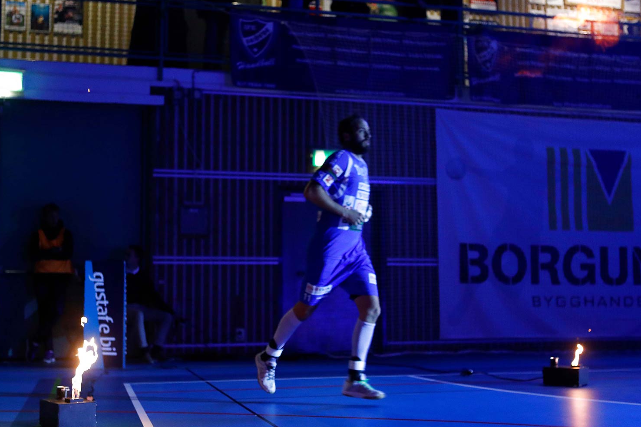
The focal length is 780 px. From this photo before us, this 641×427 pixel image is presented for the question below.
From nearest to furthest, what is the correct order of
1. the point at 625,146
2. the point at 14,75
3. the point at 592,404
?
the point at 592,404, the point at 14,75, the point at 625,146

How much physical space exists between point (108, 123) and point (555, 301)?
24.0ft

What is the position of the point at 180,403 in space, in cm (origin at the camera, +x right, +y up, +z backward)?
(-107, -144, -593)

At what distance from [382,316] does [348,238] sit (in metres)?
6.14

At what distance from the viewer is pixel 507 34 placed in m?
12.3

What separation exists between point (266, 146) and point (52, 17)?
4.58 m

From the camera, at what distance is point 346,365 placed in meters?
10.1

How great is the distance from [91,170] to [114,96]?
111 centimetres

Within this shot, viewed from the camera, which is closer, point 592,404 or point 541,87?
point 592,404

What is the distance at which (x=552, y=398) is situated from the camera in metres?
6.10

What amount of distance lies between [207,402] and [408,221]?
6.71 meters

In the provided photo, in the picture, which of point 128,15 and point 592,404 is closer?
point 592,404

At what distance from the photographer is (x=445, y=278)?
39.1ft

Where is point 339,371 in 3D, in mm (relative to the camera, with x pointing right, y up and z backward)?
(223, -1830, -9024)

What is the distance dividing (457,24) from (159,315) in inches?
251

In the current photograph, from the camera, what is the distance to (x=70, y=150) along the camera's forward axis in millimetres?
11255

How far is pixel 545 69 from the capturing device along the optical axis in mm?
12543

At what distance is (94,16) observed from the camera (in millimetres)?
13212

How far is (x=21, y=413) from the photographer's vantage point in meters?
5.48

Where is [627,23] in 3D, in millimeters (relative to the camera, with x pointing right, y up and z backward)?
(4905, 3039, -12585)

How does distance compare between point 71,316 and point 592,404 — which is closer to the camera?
point 592,404

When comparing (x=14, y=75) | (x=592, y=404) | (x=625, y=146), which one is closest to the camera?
(x=592, y=404)

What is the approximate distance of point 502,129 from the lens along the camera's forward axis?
12342mm
